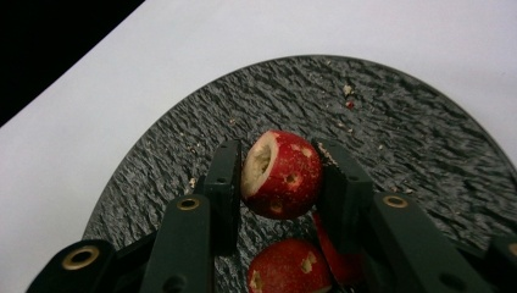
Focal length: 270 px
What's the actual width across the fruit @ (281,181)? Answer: roughly 1.0 inches
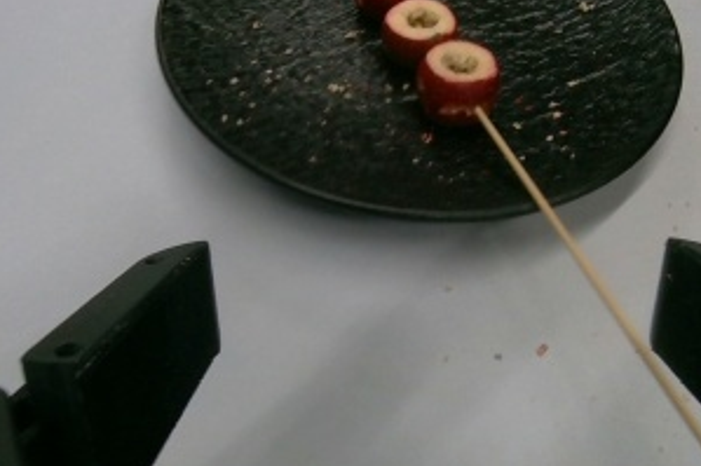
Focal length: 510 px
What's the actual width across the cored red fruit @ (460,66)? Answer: roughly 1.1 inches
